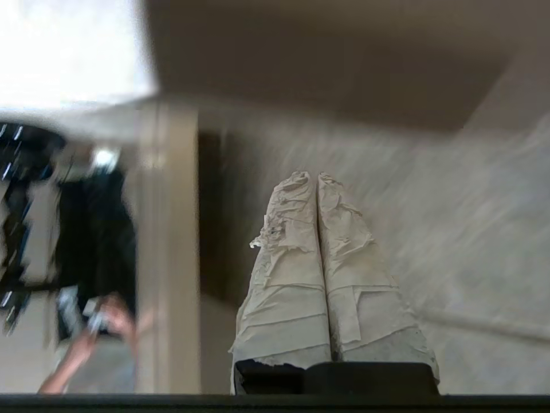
Operator: What's the z-distance of the point at (189, 265) from the camera?
a. 0.260 m
b. 0.526 m
Robot: b. 0.526 m
Operator: What's the z-distance of the point at (250, 209) from the camera?
a. 0.805 m
b. 1.750 m
c. 0.546 m
d. 1.187 m
Robot: c. 0.546 m
Operator: What's the z-distance of the point at (468, 176) from the camera?
a. 0.174 m
b. 0.310 m
Robot: b. 0.310 m
Operator: What's the z-distance of the point at (83, 210) from the camera?
a. 1.223 m
b. 2.444 m
c. 9.751 m
d. 4.881 m
Robot: a. 1.223 m
Operator: What's the z-distance of the point at (416, 213) from the camera?
a. 1.050 m
b. 0.154 m
c. 0.554 m
d. 0.292 m
Robot: d. 0.292 m
